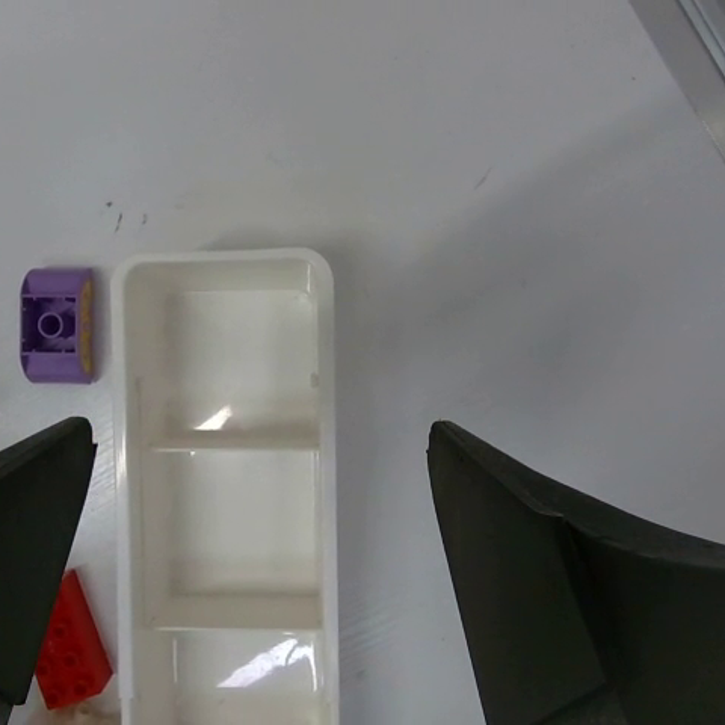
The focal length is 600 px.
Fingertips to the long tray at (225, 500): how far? Approx. 18.2 cm.
